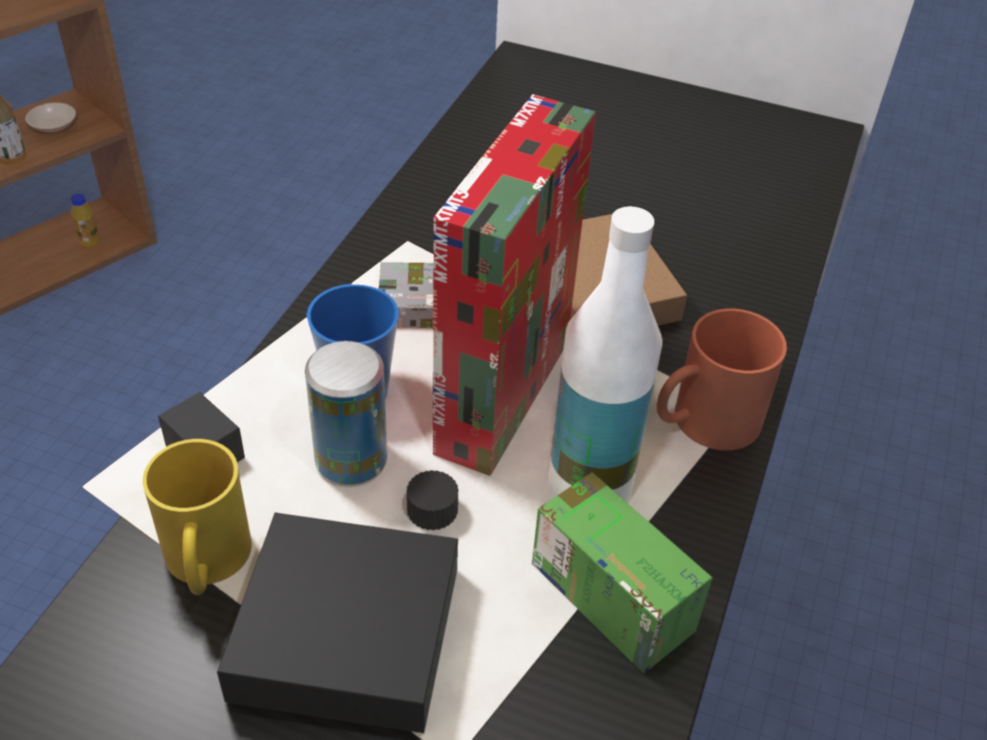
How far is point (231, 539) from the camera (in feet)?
2.914

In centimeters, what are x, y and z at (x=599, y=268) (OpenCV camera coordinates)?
(11.1, -10.7, 116.0)

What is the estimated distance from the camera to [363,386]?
907 mm

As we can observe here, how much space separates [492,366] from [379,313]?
6.96 inches

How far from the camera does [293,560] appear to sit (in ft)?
2.869

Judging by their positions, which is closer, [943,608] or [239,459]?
[239,459]

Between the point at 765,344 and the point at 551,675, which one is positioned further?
the point at 765,344

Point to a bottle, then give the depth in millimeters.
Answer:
(608, 368), 840 millimeters

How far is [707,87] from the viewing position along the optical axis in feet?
4.916

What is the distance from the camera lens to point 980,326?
251.4 centimetres

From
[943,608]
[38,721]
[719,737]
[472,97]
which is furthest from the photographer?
[943,608]

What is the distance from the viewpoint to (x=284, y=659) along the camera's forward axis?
0.813m

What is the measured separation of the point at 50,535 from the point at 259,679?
136.0 cm

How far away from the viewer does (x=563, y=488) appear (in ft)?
3.147

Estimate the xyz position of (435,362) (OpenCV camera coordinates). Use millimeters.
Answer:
(-49, -7, 930)

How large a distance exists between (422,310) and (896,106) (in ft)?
8.185

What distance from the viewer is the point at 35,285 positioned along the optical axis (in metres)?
2.453

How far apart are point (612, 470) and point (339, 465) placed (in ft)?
0.779
